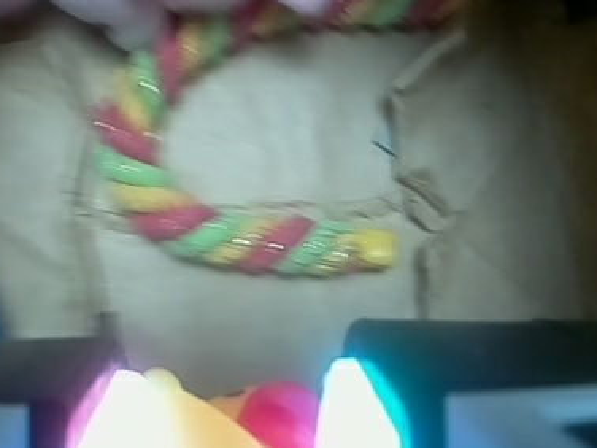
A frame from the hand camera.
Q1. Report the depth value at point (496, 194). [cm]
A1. 18.3 centimeters

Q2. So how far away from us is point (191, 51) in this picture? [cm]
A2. 15.8 centimeters

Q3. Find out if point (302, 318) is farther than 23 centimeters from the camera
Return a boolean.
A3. false

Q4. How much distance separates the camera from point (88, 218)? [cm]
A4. 16.1 centimeters

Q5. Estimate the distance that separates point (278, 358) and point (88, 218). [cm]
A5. 7.5 centimeters

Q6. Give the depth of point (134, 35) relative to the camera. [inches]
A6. 5.9 inches

